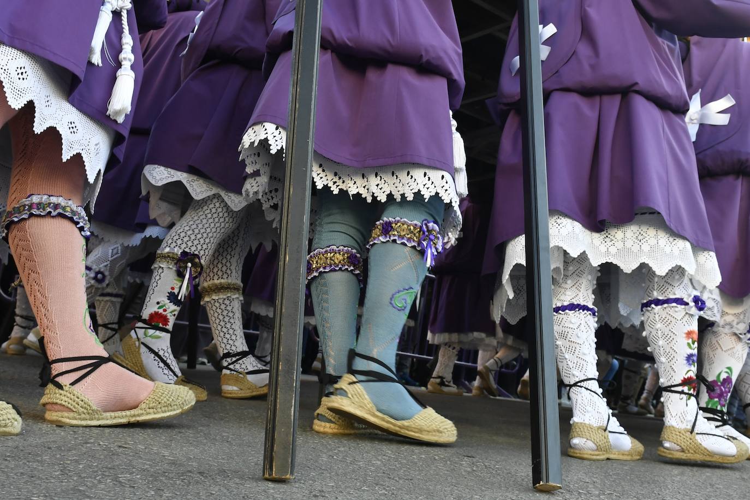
[request] Can you tell me whether the white ribbon bow @ (542,47) or the pink knit stocking @ (61,267) is closer to the camera?
[reply] pink knit stocking
[request] Tell me if the pink knit stocking @ (61,267) is wider than 20 centimeters.
[reply] Nope.
[request] How long is it, the large white tassel @ (123,74) (centimeters)? A rough figure will do. Digits only.
[reply] 21
[request] What's the biggest dimension of the espadrille wedge sandal @ (88,411) (centimeters)? A rough figure will do. Digits only.
[reply] 25
